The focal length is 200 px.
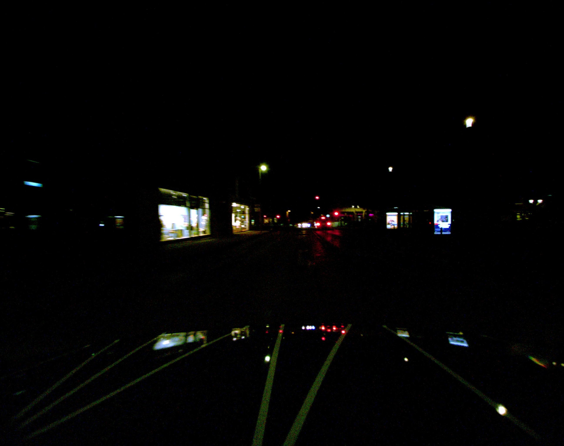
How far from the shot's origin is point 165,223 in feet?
43.5

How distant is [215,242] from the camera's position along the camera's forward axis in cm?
1488

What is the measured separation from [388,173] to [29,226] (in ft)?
177

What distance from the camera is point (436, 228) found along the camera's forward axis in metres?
14.9

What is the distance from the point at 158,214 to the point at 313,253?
362 inches

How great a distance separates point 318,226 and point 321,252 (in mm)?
20239

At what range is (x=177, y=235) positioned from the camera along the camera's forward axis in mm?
13884

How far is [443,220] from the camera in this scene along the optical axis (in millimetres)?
14892

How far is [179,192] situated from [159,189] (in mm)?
1770

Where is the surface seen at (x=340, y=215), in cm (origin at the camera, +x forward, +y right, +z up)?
(4569, 1330, 217)

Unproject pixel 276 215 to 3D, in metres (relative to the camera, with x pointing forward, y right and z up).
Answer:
(60.16, -1.98, 2.93)

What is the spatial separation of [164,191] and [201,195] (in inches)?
129

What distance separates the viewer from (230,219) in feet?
71.6

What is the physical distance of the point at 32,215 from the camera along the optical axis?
11414mm

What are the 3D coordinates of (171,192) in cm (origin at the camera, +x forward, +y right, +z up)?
(1409, -795, 231)

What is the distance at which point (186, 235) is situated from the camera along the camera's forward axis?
1555cm

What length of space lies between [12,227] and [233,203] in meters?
15.4

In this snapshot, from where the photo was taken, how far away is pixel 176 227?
564 inches
